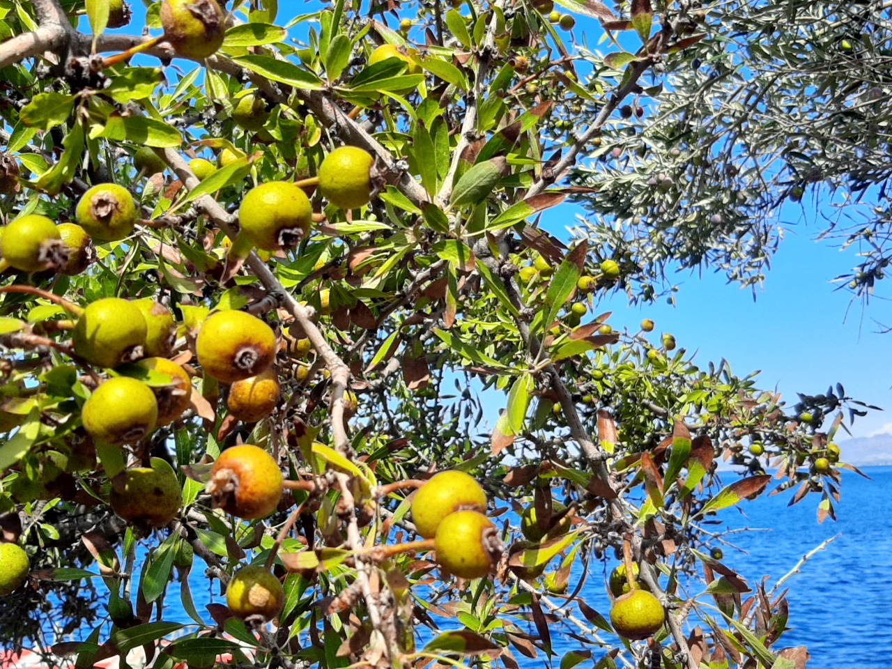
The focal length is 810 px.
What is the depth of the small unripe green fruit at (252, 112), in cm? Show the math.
Endpoints: (261, 97), (241, 127)
Real span ≈ 2.0 cm
Apparent span = √((261 − 241)² + (127 − 97)²) = 36 px
Distance from the camera = focal length × real span ÷ apparent span = 810 × 2.0 ÷ 36 = 45.0 cm
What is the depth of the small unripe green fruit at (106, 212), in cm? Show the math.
Endpoints: (75, 212), (136, 212)
Real span ≈ 2.5 cm
Apparent span = 136 − 75 = 61 px
Distance from the camera = focal length × real span ÷ apparent span = 810 × 2.5 ÷ 61 = 33.2 cm
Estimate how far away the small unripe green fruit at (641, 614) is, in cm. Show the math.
Endpoints: (610, 614), (664, 614)
Real span ≈ 2.7 cm
Apparent span = 664 − 610 = 54 px
Distance from the camera = focal length × real span ÷ apparent span = 810 × 2.7 ÷ 54 = 40.5 cm
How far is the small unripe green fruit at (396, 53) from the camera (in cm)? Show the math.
Endpoints: (369, 56), (421, 68)
Real span ≈ 3.0 cm
Apparent span = √((421 − 369)² + (68 − 56)²) = 53 px
Distance from the camera = focal length × real span ÷ apparent span = 810 × 3.0 ÷ 53 = 45.8 cm
